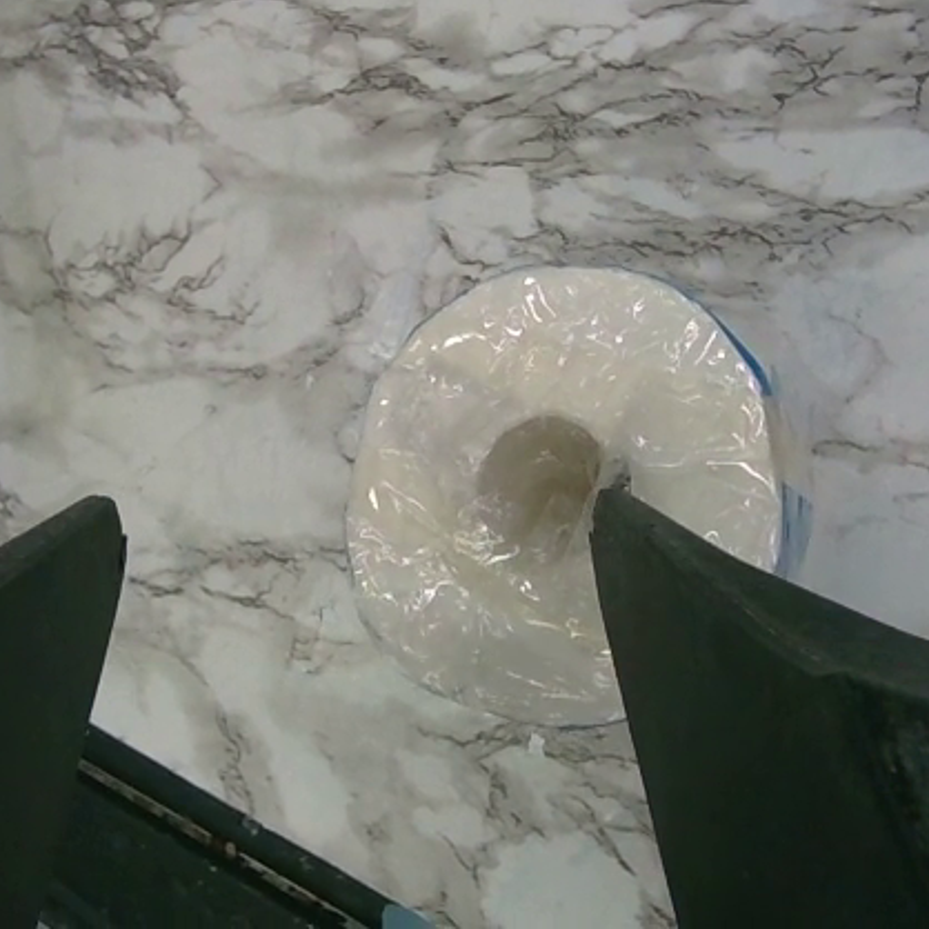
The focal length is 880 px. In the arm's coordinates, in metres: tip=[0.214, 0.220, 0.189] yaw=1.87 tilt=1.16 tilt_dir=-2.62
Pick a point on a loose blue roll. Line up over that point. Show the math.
Loose blue roll: at (561, 418)
Spot straight below the gripper: (493, 541)
Error right in the picture ≈ 0.018 m
Error up in the picture ≈ 0.028 m
Picture right, in the arm's axes = (cos(yaw), sin(yaw)) = (cos(1.87), sin(1.87)) = (-0.295, 0.956)
Picture up, in the arm's axes = (-sin(yaw), cos(yaw)) = (-0.956, -0.295)
Move = error right * picture right + error up * picture up = 0.018 * (-0.295, 0.956) + 0.028 * (-0.956, -0.295) = (-0.032, 0.009) m
New position = tip + move = (0.214, 0.220) + (-0.032, 0.009) = (0.182, 0.229) m
Distance to move = sqrt((-0.032)^2 + 0.009^2) = 0.033 m
Lined up before the move (within 0.02 m)? 0.033 >= 0.02, so no
